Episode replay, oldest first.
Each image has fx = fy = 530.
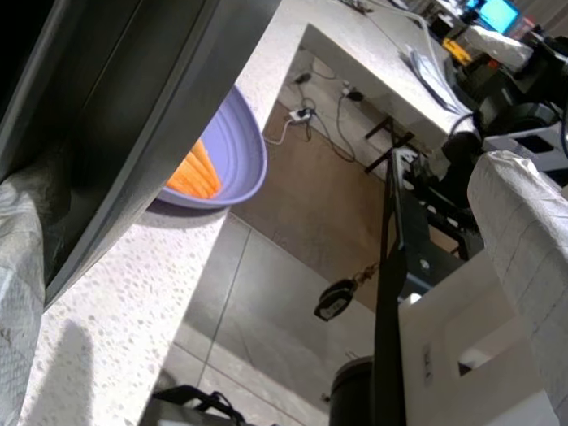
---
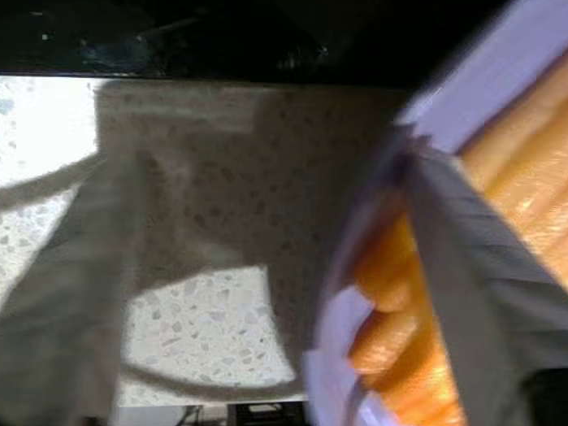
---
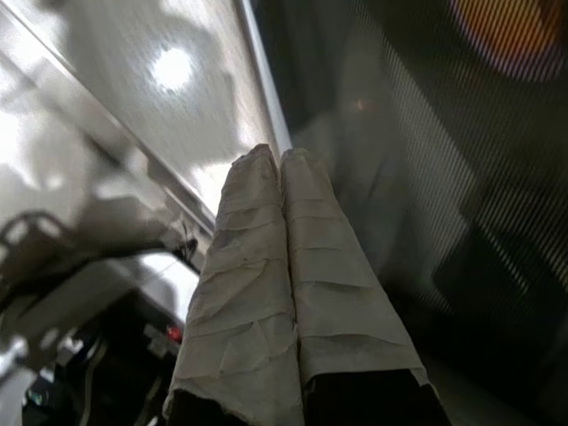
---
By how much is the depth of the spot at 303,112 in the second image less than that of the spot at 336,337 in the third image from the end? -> 1.5 meters
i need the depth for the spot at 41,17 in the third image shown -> about 0.3 meters
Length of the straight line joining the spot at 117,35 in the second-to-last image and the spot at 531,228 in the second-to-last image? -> about 0.1 meters
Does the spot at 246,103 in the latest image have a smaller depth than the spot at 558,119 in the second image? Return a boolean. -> false
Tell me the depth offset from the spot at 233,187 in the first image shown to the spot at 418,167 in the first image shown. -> about 0.3 meters
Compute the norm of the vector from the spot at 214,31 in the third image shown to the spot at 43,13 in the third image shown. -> about 0.1 meters
